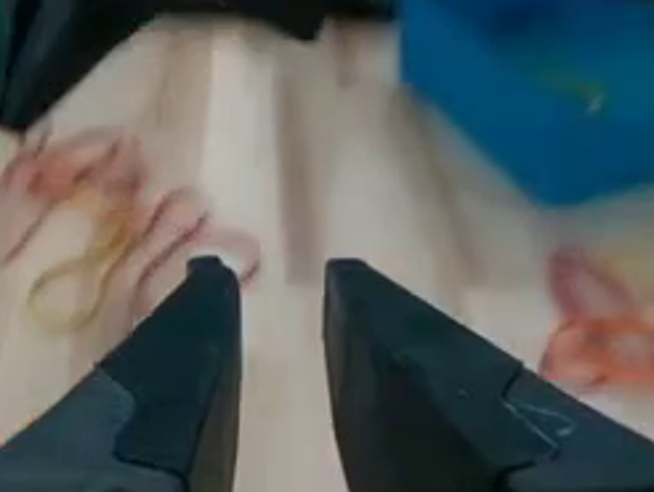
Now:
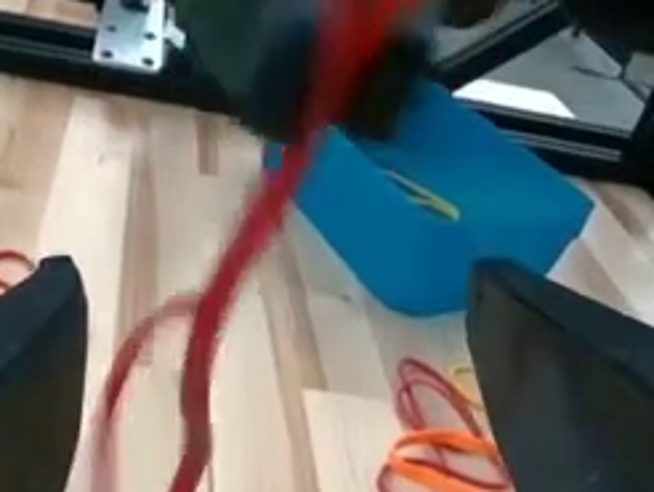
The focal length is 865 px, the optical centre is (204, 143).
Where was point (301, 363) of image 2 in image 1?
[457, 261]
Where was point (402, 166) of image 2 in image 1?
[539, 55]
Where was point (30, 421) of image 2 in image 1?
on the gripper
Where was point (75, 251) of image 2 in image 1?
[237, 183]
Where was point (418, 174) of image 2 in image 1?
[556, 62]
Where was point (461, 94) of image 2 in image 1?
out of view
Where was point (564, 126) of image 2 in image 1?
out of view
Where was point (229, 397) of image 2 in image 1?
hidden
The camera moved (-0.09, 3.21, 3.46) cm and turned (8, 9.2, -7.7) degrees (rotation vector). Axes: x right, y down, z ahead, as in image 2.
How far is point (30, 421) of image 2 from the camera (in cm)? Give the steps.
Match in image 1: it moves with the camera, so can't triangulate
Estimated depth: about 8.0 cm
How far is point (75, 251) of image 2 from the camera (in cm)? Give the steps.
Match in image 1: (237, 183)
Lens distortion: small
With the camera's turn undone = (237, 183) rotated by (-8, -9.2, 7.7) degrees = (83, 301)
Parallax in y = 301 - 251 = 50 px
Pixels from centre = 301 - 143 = 158 px
Depth = (focal length * move down - pixels from centre * move ahead) / parallax = (865 * 3.21 - 158 * 3.46) / 50 = (2776.65 - 546.68) / 50 = 2229.97 / 50 = 44.6 cm
